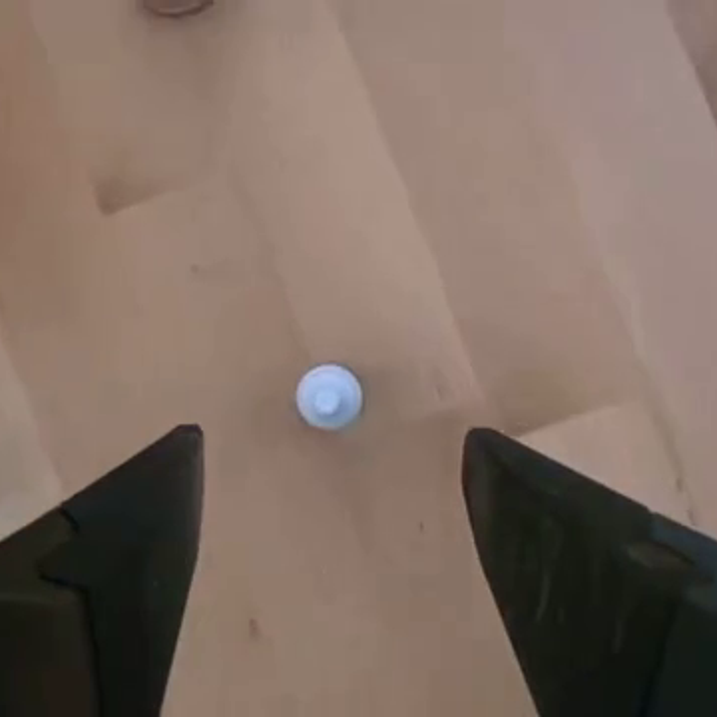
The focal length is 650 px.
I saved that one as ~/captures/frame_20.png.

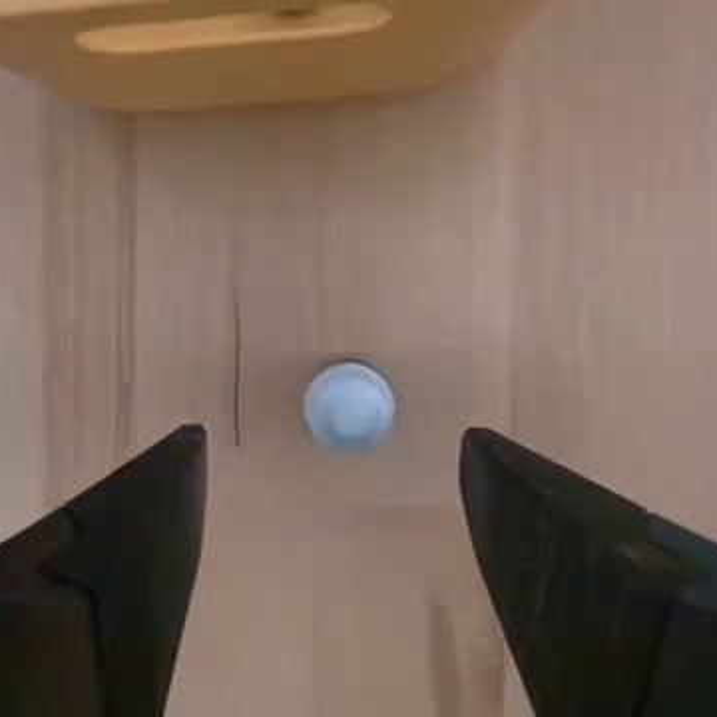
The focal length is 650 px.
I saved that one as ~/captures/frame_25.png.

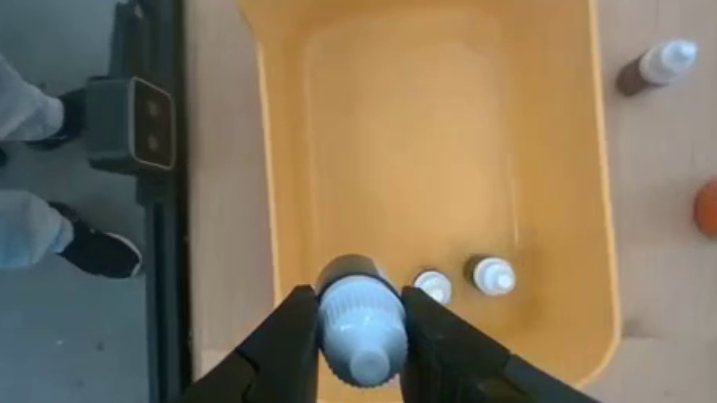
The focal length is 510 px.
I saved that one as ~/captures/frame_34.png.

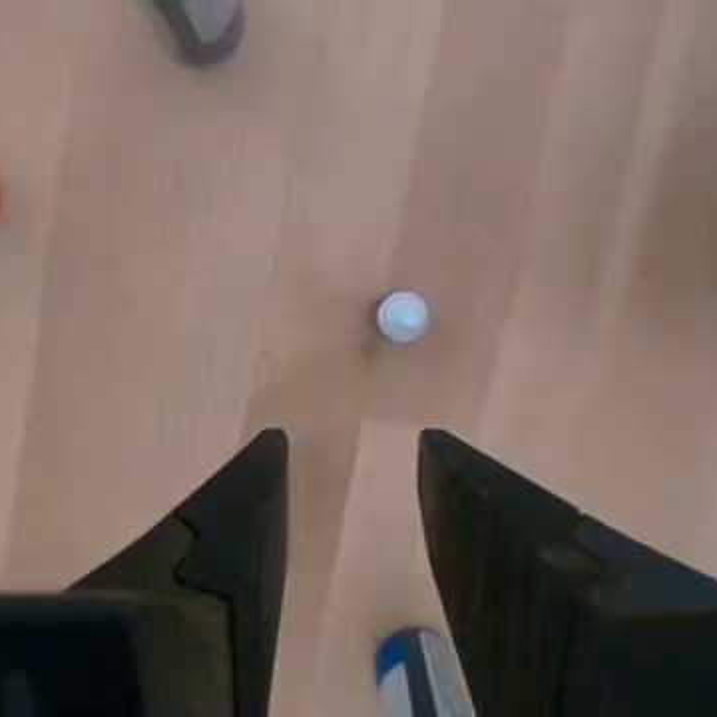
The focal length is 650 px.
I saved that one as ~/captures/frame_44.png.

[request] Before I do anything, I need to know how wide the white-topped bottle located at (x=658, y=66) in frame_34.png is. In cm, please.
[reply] 1.8 centimeters
